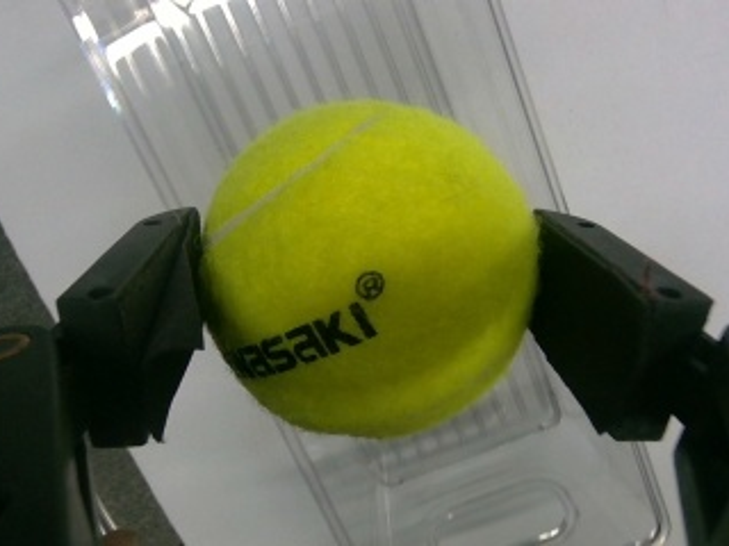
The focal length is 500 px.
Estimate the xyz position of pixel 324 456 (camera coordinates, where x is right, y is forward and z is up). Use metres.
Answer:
(-0.019, 0.231, -0.086)

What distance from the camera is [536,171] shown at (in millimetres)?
205

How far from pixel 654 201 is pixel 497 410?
0.11 meters

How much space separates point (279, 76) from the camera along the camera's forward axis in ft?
0.62

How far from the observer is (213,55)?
18.7 cm

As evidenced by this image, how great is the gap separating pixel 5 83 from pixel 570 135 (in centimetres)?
22.4

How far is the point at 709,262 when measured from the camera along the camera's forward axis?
21.8 centimetres

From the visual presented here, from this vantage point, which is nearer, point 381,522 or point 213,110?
point 213,110

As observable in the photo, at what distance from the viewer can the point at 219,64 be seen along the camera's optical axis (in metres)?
0.19

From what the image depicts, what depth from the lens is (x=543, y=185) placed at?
0.677ft

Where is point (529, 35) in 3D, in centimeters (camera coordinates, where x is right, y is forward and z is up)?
(6.3, 19.2, 9.1)

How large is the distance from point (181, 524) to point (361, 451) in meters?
0.10

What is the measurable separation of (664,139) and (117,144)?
0.722ft

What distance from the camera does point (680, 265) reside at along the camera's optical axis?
0.22 meters

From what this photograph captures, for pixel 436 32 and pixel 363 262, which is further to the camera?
pixel 436 32

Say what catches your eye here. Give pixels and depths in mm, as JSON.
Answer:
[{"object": "tray", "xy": [449, 478], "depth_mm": 238}, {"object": "ball", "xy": [370, 267], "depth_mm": 68}]

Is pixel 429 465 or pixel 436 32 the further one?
pixel 429 465

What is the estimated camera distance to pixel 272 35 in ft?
0.61
